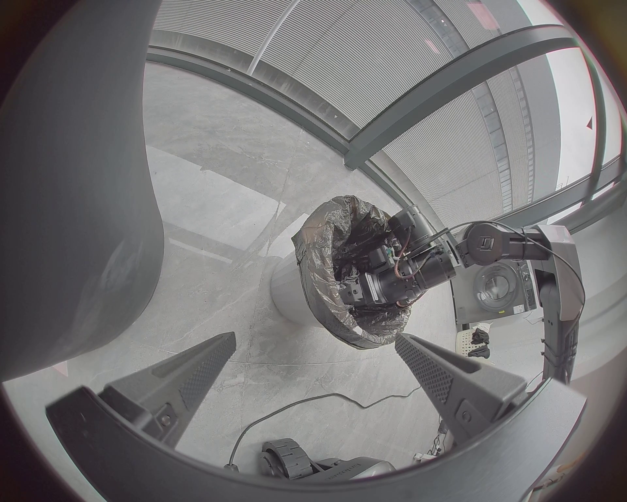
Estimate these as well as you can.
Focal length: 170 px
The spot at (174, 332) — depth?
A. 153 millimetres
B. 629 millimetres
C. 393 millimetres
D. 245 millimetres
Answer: D.
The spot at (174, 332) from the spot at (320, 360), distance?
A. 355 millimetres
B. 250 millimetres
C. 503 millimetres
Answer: A.
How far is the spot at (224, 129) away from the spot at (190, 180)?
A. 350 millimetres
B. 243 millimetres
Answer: B.
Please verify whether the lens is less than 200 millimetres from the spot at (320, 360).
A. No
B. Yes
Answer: A.
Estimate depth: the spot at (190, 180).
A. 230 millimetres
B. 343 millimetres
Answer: B.
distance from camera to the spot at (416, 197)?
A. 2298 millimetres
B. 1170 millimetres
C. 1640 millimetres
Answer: B.
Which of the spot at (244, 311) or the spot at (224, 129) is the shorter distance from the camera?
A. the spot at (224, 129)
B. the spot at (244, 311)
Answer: B.
